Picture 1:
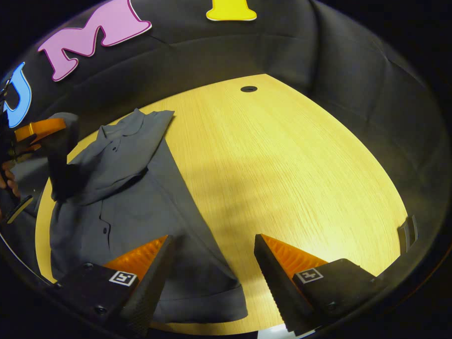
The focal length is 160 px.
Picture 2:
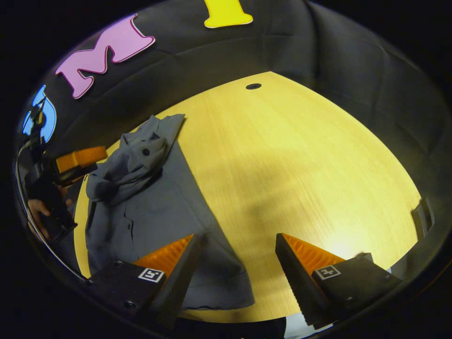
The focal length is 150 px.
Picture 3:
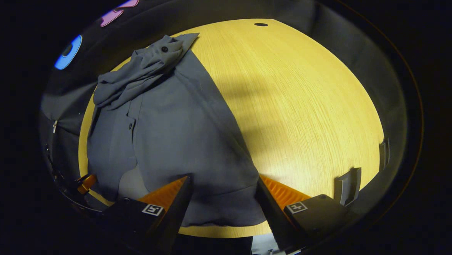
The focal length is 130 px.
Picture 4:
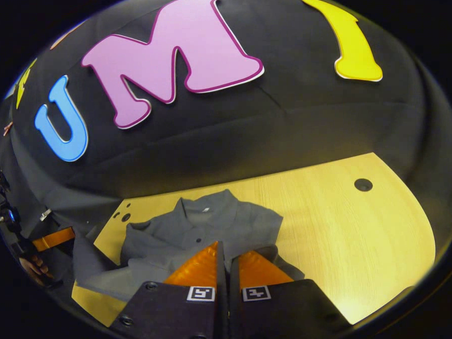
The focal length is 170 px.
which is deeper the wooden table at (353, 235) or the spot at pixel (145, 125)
the spot at pixel (145, 125)
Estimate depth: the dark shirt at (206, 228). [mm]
approximately 384 millimeters
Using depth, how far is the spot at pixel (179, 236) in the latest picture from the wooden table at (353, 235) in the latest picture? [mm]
approximately 415 millimeters
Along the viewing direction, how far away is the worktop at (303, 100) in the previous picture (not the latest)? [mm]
approximately 157 millimeters
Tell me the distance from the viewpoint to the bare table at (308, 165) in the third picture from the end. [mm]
approximately 206 millimeters
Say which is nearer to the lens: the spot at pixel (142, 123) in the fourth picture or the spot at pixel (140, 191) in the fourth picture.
the spot at pixel (142, 123) in the fourth picture
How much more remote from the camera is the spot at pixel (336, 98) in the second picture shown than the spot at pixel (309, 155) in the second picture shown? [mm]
approximately 176 millimeters
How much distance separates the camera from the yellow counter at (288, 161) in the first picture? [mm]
approximately 251 millimeters
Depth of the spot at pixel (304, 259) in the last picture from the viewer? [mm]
approximately 226 millimeters
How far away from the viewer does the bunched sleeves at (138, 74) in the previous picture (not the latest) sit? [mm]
approximately 174 millimeters
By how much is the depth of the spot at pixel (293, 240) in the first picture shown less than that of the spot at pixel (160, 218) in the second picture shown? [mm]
67 millimeters
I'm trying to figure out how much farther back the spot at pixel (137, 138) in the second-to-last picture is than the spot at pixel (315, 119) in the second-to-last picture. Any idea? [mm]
approximately 34 millimeters
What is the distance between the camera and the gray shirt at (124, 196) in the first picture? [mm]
approximately 258 millimeters
